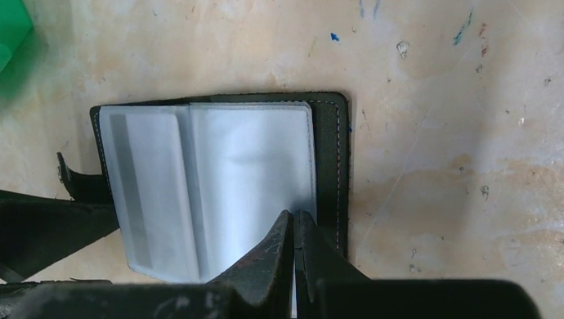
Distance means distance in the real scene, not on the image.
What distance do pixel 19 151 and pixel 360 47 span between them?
0.271 meters

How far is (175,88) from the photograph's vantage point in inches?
7.04

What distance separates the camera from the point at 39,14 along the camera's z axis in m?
0.223

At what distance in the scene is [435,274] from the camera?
13.0 cm

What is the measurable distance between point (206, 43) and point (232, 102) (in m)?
0.030

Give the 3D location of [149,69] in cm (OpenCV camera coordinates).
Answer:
(-6.7, -4.6, 18.5)

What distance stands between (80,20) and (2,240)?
0.420 ft

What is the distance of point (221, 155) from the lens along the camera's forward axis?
0.163m

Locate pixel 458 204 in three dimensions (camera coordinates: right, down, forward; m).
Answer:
(0.063, 0.016, 0.121)

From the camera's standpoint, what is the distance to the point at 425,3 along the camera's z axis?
0.371ft

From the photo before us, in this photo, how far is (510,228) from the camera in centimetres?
11.3

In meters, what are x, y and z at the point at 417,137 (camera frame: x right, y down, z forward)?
(0.048, -0.008, 0.123)

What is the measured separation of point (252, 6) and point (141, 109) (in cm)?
7.8

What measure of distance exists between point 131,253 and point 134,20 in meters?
0.128

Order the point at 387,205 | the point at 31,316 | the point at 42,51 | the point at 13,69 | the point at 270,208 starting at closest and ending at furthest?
the point at 31,316
the point at 387,205
the point at 270,208
the point at 42,51
the point at 13,69

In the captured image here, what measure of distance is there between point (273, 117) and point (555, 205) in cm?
10.3

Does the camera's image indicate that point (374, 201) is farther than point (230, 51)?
No

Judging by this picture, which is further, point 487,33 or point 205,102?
point 205,102

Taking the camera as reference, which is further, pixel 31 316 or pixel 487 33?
pixel 487 33

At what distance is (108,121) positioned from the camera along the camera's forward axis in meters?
0.195

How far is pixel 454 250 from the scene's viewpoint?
0.409ft

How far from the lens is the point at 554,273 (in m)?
0.109

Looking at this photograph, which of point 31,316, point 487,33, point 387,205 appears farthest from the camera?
point 387,205
